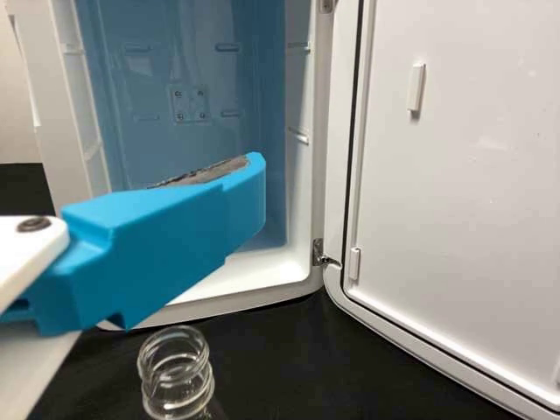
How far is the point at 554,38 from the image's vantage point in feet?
0.736

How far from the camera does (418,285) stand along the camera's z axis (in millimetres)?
339

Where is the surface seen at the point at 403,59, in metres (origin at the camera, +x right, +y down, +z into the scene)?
(0.099, -0.118, 0.299)

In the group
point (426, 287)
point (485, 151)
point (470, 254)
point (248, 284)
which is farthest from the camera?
point (248, 284)

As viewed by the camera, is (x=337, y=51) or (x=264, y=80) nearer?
(x=337, y=51)

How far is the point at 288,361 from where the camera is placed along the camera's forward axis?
14.29 inches

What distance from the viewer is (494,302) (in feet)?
0.954

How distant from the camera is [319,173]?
0.394 meters

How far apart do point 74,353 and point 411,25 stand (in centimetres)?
42.5

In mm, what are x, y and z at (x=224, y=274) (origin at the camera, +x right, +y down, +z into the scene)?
(-62, 76, 456)

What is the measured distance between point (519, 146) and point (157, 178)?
0.439m

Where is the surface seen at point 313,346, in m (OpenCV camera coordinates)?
(0.037, 0.135, 0.379)

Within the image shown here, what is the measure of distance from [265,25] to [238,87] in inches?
3.42

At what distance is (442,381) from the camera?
33.8 centimetres

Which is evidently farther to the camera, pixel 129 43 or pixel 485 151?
pixel 129 43

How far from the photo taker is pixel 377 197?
349 mm

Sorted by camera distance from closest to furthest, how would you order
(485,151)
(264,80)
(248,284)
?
(485,151)
(248,284)
(264,80)

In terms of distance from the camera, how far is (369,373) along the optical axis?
13.69 inches

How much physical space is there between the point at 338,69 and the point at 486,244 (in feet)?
0.638

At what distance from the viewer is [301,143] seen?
415 millimetres

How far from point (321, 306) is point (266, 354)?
9.2 centimetres

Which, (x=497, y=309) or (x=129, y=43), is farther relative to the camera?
(x=129, y=43)

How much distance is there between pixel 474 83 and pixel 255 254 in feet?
1.045
